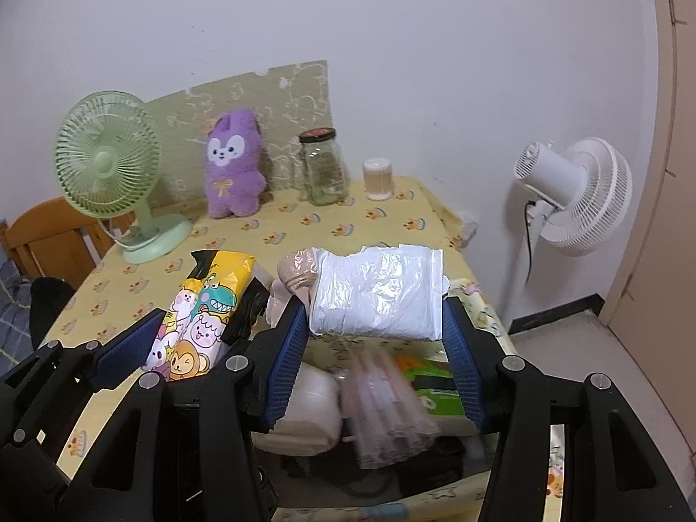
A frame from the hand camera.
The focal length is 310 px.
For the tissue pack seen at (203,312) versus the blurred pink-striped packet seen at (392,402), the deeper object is the blurred pink-striped packet.
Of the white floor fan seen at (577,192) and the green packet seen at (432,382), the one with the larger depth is the white floor fan.
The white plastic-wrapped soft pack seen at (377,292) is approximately 3.5 centimeters in width.
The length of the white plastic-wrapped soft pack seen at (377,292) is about 5.1 centimeters.
